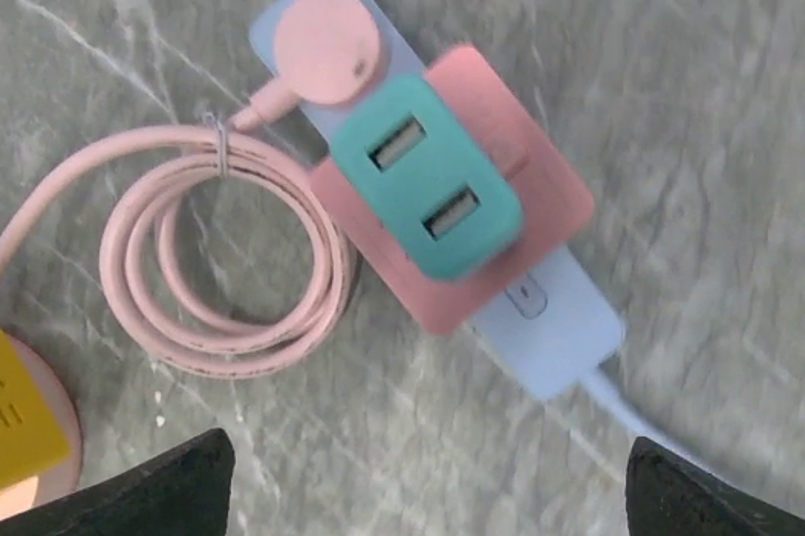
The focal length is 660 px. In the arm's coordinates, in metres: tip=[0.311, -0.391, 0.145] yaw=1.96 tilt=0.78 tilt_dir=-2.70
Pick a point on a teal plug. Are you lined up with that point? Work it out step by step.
Teal plug: pixel (418, 170)
Spot straight below the gripper: (458, 375)
Error right in the image ≈ -0.002 m
Error up in the image ≈ 0.059 m
Image right, in the arm's axes = (cos(yaw), sin(yaw)) = (cos(1.96), sin(1.96)) = (-0.379, 0.925)
Image up, in the arm's axes = (-sin(yaw), cos(yaw)) = (-0.925, -0.379)
Move = error right × image right + error up × image up = -0.002 × (-0.379, 0.925) + 0.059 × (-0.925, -0.379) = (-0.054, -0.024) m
Goal = tip + move = (0.311, -0.391) + (-0.054, -0.024) = (0.257, -0.415) m
Distance to move = √((-0.054)² + (-0.024)²) = 0.059 m
Lined up (within 0.02 m)? 0.059 ≥ 0.02, so no
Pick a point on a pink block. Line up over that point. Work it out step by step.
Pink block: pixel (441, 302)
Spot straight below the gripper: (458, 375)
Error right in the image ≈ 0.000 m
Error up in the image ≈ 0.031 m
Image right, in the arm's axes = (cos(yaw), sin(yaw)) = (cos(1.96), sin(1.96)) = (-0.379, 0.925)
Image up, in the arm's axes = (-sin(yaw), cos(yaw)) = (-0.925, -0.379)
Move = error right × image right + error up × image up = 0.000 × (-0.379, 0.925) + 0.031 × (-0.925, -0.379) = (-0.029, -0.012) m
Goal = tip + move = (0.311, -0.391) + (-0.029, -0.012) = (0.282, -0.403) m
Distance to move = √((-0.029)² + (-0.012)²) = 0.031 m
Already lined up (within 0.02 m)? 0.031 ≥ 0.02, so no
